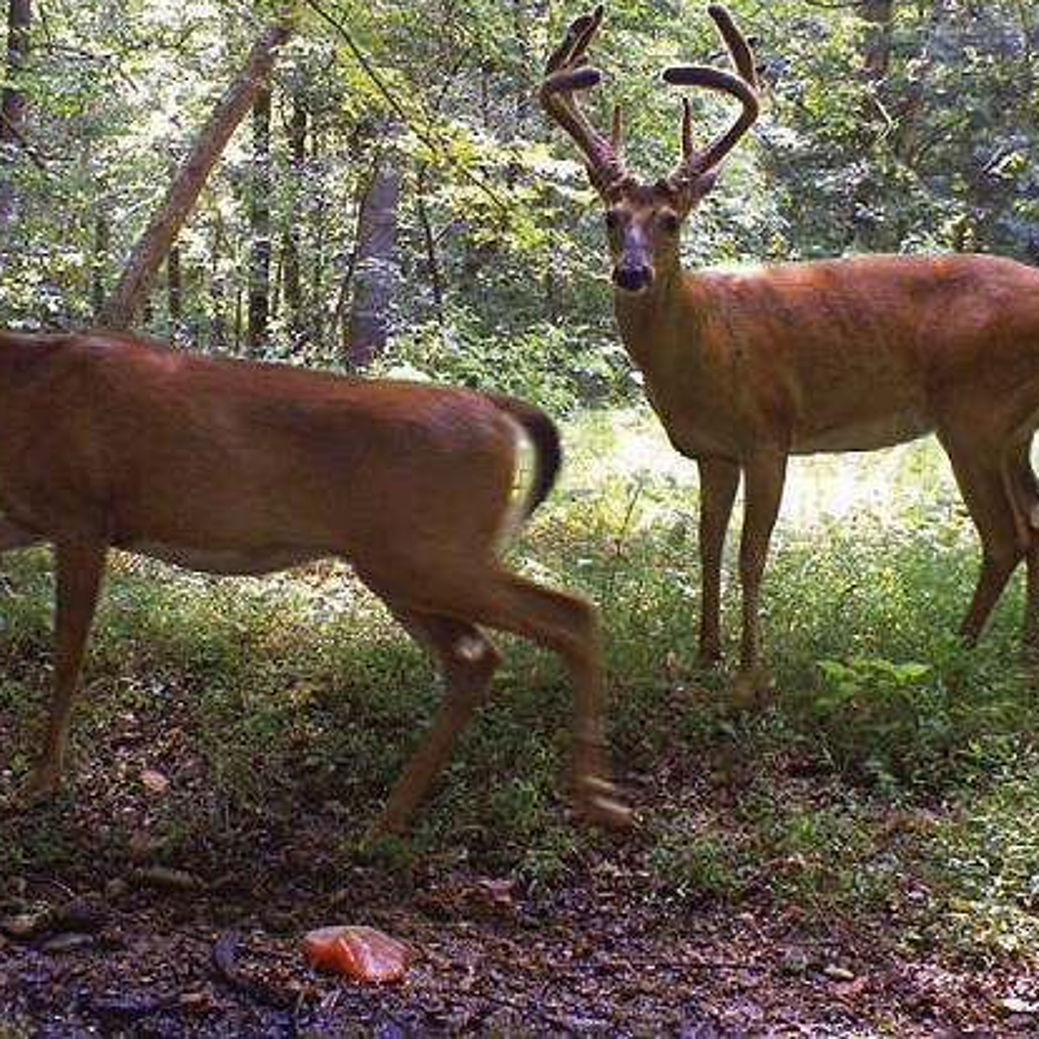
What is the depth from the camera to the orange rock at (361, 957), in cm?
375.6
